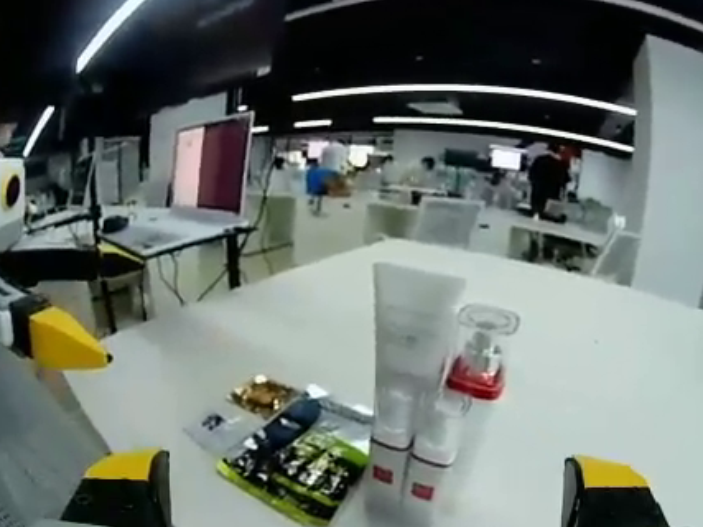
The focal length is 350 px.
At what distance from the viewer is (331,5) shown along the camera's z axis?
8.600ft

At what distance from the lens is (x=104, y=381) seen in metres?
0.360

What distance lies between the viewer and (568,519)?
2.49 inches

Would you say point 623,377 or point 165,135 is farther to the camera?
point 165,135

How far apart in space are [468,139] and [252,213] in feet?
10.842

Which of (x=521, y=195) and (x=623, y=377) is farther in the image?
(x=521, y=195)

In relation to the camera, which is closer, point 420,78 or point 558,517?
point 558,517

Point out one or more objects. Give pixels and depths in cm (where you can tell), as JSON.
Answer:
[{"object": "small bottles", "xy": [414, 455], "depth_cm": 19.1}, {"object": "tall tube", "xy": [410, 348], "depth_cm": 21.9}, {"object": "white worktop", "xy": [670, 381]}, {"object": "clear red-collared pump bottle", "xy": [478, 353]}]

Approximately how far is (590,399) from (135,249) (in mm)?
780

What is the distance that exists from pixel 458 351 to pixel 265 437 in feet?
0.692

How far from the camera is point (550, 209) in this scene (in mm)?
2914

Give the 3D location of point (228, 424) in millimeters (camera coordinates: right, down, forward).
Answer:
(-131, 165, 321)

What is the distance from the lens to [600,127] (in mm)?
3900

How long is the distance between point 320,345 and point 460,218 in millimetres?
1706

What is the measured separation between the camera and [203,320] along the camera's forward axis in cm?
56.7

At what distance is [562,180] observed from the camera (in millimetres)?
3449

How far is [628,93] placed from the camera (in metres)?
3.037

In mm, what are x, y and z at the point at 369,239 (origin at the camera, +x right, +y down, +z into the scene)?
(149, -197, 2860)
